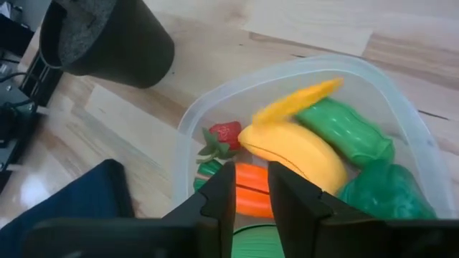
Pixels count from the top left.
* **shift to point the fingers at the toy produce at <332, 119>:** right: 6.0 centimetres and up: 0.7 centimetres
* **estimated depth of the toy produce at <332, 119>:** 16.1 centimetres
